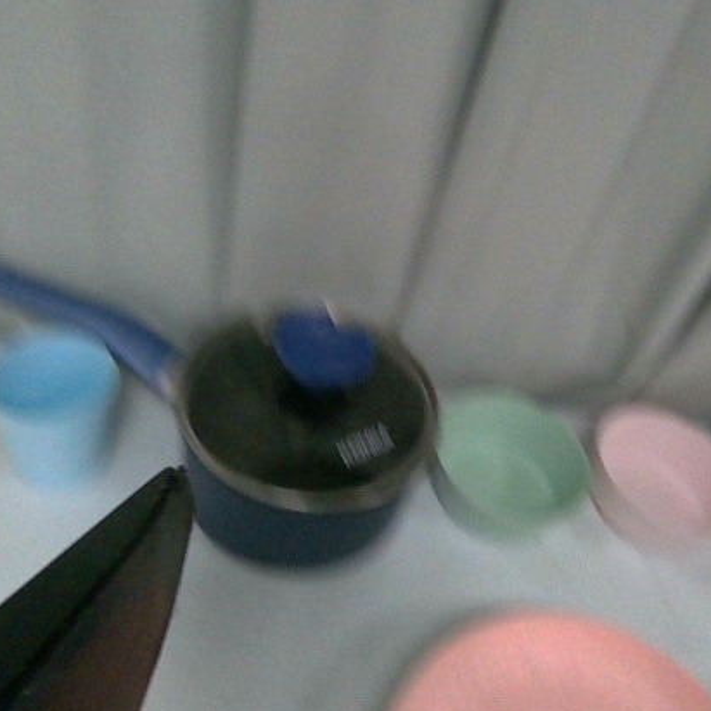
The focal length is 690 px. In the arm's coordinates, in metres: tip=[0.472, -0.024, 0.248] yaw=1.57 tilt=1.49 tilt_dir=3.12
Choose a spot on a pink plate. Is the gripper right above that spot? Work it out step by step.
Pink plate: pixel (556, 684)
Spot straight below the gripper: below the picture
Error right in the picture ≈ 0.167 m
Error up in the picture ≈ 0.144 m
Picture right, in the arm's axes = (cos(yaw), sin(yaw)) = (cos(1.57), sin(1.57)) = (0.001, 1.000)
Picture up, in the arm's axes = (-sin(yaw), cos(yaw)) = (-1.000, 0.001)
Move = error right × picture right + error up × picture up = 0.167 × (0.001, 1.000) + 0.144 × (-1.000, 0.001) = (-0.144, 0.167) m
Goal = tip + move = (0.472, -0.024) + (-0.144, 0.167) = (0.328, 0.143) m
Length of the move = √((-0.144)² + 0.167²) = 0.221 m
Lined up (within 0.02 m)? 0.221 ≥ 0.02, so no
